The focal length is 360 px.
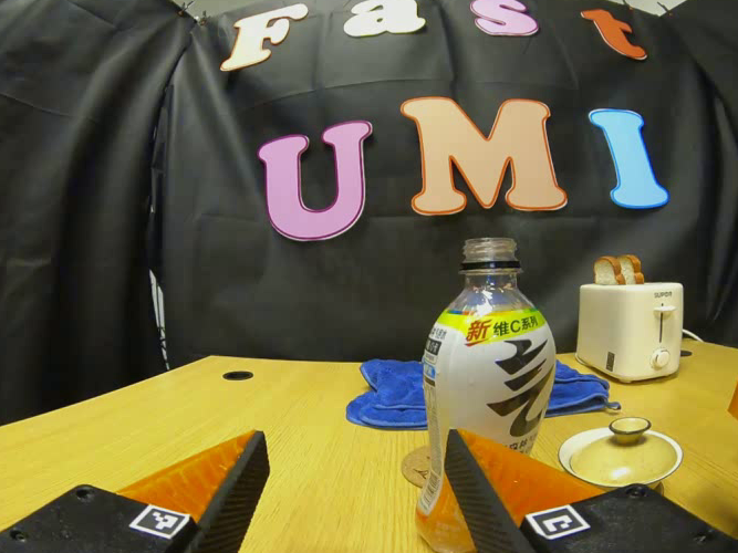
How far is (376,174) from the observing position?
0.740 metres

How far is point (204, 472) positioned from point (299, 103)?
0.902 metres

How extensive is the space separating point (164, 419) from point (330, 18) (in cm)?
118.2

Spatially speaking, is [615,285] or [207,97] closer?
[615,285]

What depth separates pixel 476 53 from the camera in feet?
2.324

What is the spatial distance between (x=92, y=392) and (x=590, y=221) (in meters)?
1.224

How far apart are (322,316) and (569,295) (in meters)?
0.545

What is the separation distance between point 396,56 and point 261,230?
0.610m

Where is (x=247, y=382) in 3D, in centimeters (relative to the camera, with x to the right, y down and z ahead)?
(-20.4, 20.1, 54.5)

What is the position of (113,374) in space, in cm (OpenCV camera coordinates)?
(-58.8, 25.4, 63.2)

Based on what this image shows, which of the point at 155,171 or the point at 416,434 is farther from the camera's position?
the point at 155,171

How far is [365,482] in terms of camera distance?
241 mm

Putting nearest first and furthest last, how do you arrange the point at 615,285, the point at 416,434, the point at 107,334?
1. the point at 416,434
2. the point at 615,285
3. the point at 107,334

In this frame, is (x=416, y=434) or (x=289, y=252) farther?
(x=289, y=252)

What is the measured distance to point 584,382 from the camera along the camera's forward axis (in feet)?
1.224

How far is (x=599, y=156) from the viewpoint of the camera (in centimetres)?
67.9

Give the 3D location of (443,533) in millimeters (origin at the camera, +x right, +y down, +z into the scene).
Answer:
(41, 154, 137)

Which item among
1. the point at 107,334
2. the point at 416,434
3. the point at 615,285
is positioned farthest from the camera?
the point at 107,334

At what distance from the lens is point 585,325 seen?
576 millimetres

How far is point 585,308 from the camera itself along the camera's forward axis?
57.9 cm

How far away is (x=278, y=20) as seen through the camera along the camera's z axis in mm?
815

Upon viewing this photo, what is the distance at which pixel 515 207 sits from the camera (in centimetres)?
69.3

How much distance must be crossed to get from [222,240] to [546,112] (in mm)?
848
